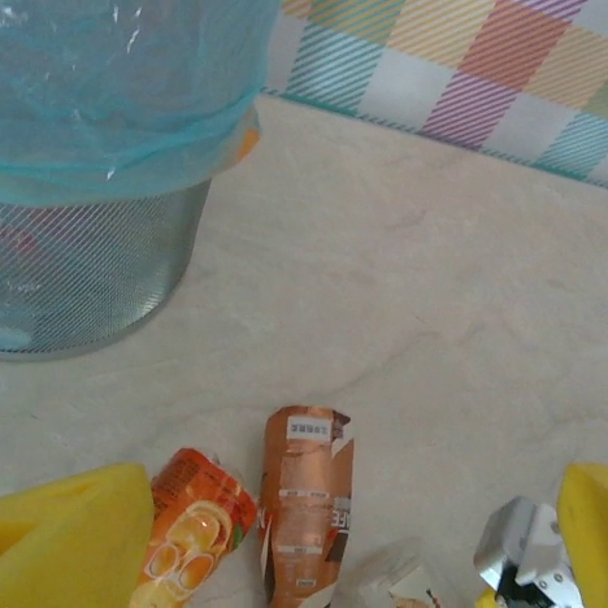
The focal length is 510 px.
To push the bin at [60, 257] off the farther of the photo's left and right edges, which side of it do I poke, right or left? left
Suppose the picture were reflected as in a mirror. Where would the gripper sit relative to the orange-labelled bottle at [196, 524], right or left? left
